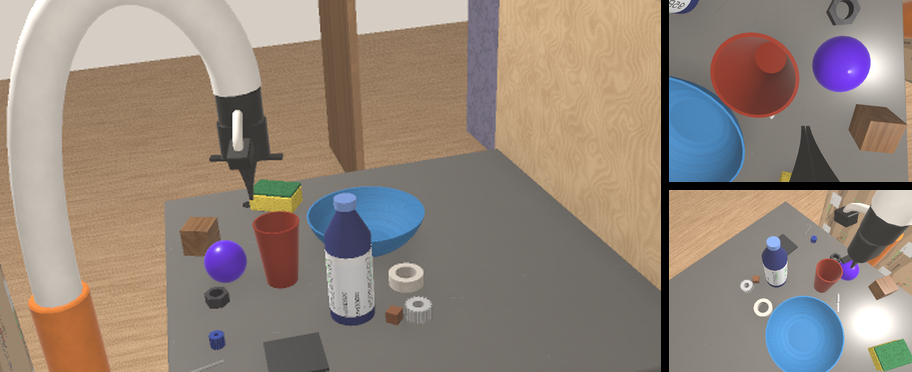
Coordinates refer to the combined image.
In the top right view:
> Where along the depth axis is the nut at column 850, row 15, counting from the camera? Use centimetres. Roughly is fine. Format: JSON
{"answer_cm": 18}
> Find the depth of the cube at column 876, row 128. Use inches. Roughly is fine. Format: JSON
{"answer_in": 8}
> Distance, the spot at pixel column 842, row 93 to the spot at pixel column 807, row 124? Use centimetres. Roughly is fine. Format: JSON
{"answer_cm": 8}
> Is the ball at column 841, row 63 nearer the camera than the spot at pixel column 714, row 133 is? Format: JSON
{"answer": true}
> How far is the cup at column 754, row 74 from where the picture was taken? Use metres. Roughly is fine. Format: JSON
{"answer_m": 0.20}
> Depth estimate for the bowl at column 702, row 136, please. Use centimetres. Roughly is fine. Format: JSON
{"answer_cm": 27}
